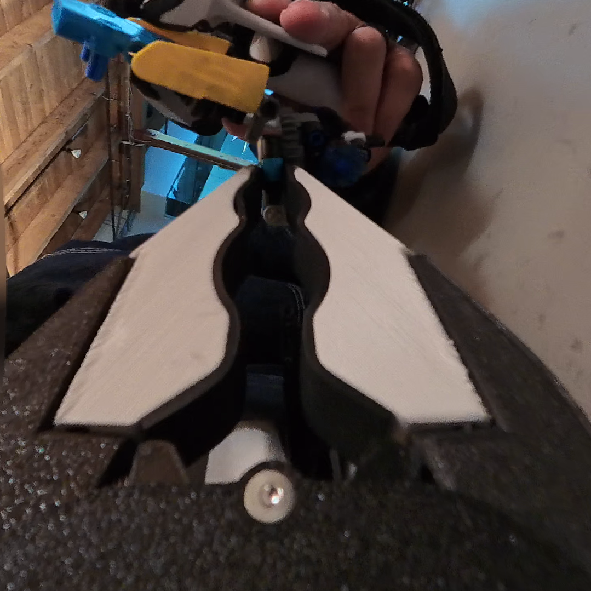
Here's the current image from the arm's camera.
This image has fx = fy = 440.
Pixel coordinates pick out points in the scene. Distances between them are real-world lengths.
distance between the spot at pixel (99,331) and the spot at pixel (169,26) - 10.0 centimetres
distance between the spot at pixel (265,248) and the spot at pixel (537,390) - 39.1 centimetres
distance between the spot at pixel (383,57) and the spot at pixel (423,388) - 17.9 centimetres
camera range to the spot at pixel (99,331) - 7.9 centimetres
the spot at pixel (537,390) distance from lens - 7.3 centimetres
